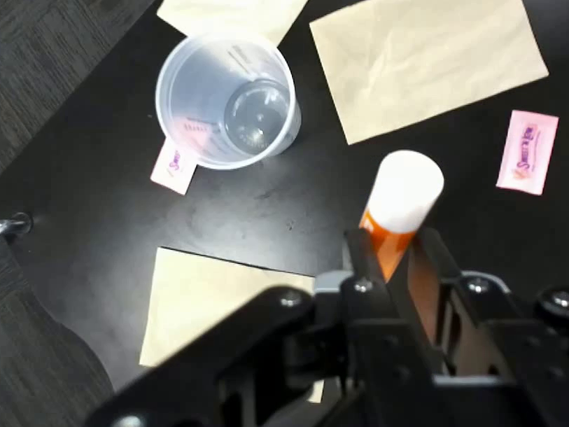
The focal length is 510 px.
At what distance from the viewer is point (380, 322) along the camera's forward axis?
10.5cm

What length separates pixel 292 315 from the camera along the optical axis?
0.11 m

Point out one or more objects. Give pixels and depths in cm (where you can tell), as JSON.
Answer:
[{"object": "cup", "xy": [226, 101], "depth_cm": 43.7}, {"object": "marker", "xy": [404, 191]}]

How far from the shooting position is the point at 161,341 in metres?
0.46

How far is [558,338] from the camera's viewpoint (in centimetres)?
10.6

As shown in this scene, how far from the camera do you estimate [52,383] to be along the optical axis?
1572 millimetres

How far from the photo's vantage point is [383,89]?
417mm

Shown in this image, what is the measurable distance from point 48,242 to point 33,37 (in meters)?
1.23

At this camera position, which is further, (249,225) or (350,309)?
(249,225)

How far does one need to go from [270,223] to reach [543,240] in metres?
0.22

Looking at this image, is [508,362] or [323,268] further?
[323,268]

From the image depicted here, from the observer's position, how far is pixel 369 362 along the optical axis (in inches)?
3.61

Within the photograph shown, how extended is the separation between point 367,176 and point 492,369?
332 mm

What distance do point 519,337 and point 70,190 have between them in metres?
0.45

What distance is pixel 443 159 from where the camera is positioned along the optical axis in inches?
16.25

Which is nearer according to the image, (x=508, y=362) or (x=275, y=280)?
(x=508, y=362)

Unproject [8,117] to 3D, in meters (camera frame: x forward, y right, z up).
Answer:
(1.502, -0.796, 0.278)

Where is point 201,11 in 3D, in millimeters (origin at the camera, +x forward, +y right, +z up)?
(441, -71, 173)
